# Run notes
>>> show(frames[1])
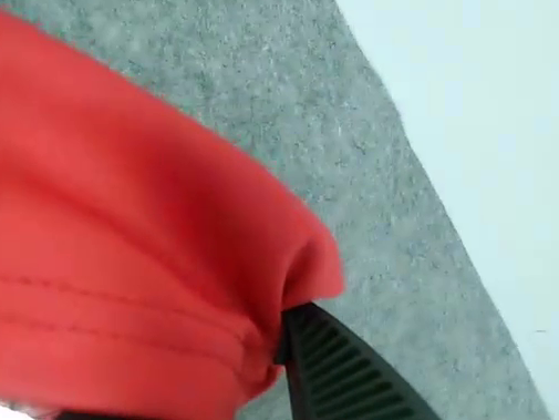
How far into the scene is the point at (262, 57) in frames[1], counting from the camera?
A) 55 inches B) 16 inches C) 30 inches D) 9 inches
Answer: D
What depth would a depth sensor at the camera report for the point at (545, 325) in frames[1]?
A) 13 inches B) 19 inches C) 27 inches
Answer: A
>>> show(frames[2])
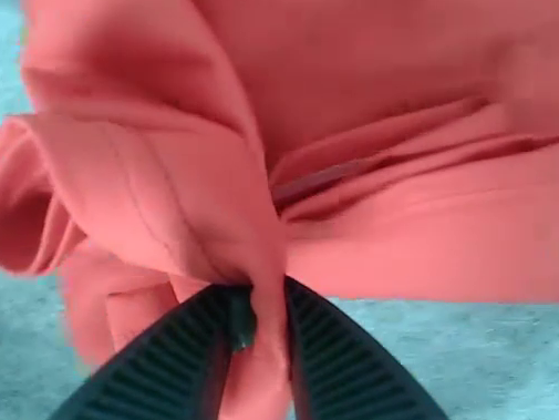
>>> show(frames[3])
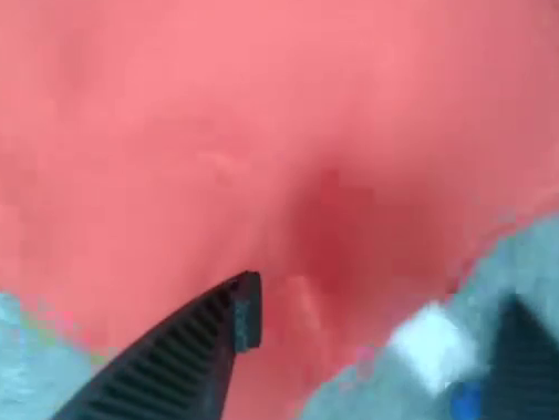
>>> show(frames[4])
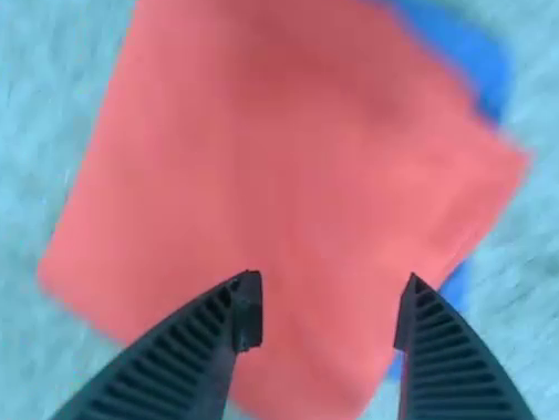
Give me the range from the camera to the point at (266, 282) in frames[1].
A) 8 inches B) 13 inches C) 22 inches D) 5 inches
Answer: D
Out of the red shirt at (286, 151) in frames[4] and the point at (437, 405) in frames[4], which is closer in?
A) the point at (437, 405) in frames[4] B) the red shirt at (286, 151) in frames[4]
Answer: A
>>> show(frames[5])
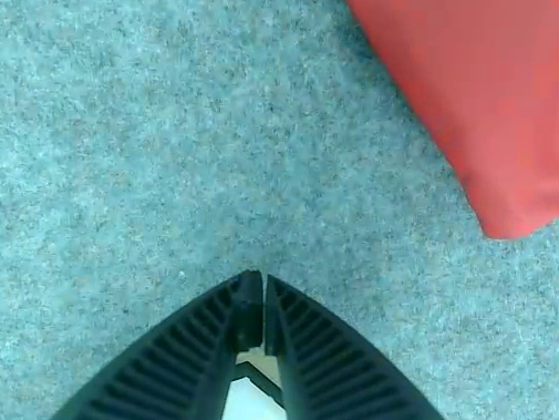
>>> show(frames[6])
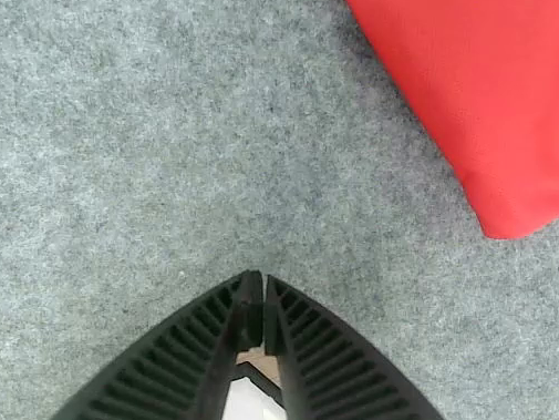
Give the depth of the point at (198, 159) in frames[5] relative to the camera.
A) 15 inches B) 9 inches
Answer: B
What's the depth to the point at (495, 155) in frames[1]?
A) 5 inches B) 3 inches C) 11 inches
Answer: C
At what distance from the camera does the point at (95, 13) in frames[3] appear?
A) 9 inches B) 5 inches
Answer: B
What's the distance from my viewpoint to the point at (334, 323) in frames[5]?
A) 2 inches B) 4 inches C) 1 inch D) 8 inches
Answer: B
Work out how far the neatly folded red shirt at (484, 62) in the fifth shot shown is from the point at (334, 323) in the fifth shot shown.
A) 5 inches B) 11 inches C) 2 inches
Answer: A
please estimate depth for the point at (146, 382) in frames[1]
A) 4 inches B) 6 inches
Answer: A
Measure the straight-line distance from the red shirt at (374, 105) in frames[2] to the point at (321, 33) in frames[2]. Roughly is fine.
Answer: 1 inch
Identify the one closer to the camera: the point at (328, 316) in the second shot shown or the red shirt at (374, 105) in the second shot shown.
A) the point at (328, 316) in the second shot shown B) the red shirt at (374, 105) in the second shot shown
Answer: A
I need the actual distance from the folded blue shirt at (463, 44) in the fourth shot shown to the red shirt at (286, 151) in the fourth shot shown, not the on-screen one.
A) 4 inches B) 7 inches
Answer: A
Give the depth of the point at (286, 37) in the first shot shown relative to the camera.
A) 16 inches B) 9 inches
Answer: B
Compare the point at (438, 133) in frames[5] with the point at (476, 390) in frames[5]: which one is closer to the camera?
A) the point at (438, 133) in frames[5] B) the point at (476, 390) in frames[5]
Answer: A
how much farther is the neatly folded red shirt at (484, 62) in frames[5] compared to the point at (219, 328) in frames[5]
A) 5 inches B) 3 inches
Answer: B
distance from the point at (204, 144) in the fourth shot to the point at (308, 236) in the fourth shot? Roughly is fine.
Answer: 2 inches
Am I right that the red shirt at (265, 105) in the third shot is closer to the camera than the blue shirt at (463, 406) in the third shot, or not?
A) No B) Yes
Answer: B
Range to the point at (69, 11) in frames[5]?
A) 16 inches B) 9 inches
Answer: B
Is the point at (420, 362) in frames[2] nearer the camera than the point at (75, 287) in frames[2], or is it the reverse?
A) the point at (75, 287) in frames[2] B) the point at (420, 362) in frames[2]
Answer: A
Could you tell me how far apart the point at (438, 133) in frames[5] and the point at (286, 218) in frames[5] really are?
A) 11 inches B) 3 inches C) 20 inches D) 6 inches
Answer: B
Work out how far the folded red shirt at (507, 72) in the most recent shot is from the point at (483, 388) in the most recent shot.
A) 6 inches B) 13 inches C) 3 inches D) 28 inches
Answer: A
